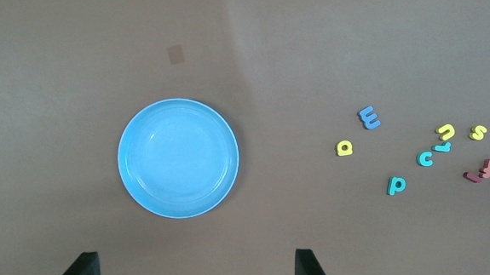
<question>Does the blue plate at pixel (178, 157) lie closer than 800 mm to the tips of the claw? Yes or no?</question>
<answer>Yes.</answer>
